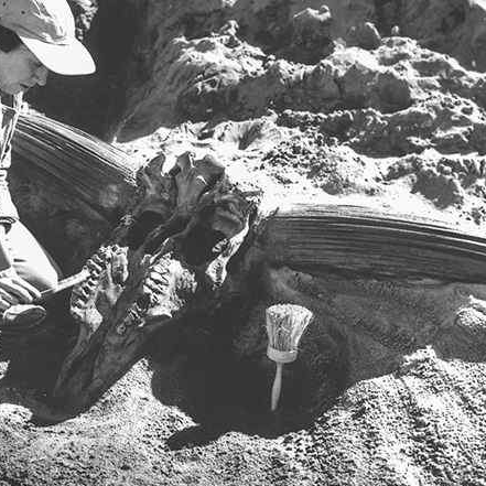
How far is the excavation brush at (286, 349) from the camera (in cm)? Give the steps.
Edges: (310, 310), (270, 410)
Actual span parallel to the image plane ≈ 39.8 cm
Span in the image = √((310 − 270)² + (410 − 310)²) = 108 px
Focal length ≈ 1030 px
Distance = focal length × actual span ÷ span in the image = 1030 × 39.8 ÷ 108 = 379.6 cm
